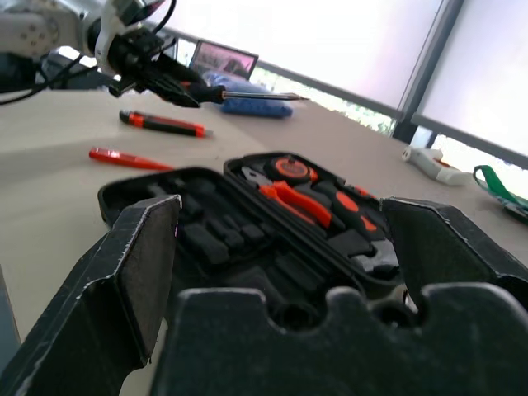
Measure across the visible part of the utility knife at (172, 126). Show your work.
Real size ≈ 15.4 cm
Edges: (119, 115), (212, 135)
Apparent size = √((212 − 119)² + (135 − 115)²) = 95 px
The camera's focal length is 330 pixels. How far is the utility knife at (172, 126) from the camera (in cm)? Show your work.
Depth = focal length × real size / apparent size = 330 × 15.4 / 95 = 53.5 cm
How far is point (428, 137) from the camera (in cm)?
88.7
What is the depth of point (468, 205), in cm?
53.9
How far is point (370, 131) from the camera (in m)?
0.820
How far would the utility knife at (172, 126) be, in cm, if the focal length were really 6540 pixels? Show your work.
Depth = focal length × real size / apparent size = 6540 × 15.4 / 95 = 1060.2 cm
